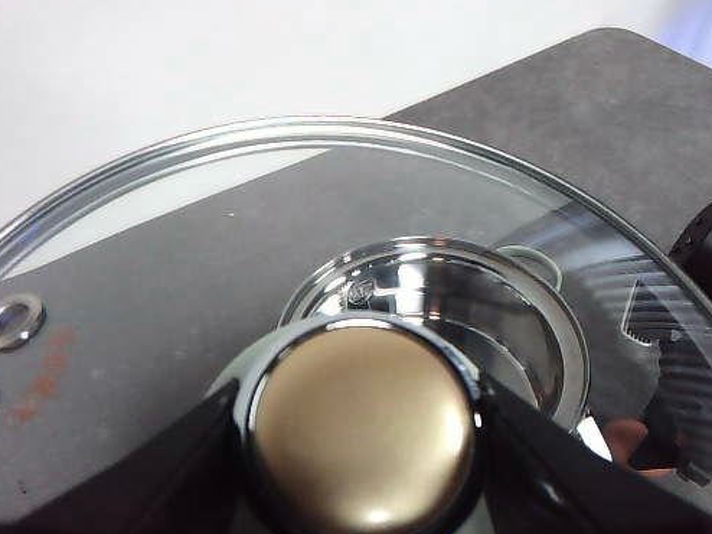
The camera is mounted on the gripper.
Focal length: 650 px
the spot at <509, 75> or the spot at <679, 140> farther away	spot at <509, 75>
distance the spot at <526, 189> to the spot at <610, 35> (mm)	1039
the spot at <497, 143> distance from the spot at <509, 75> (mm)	192
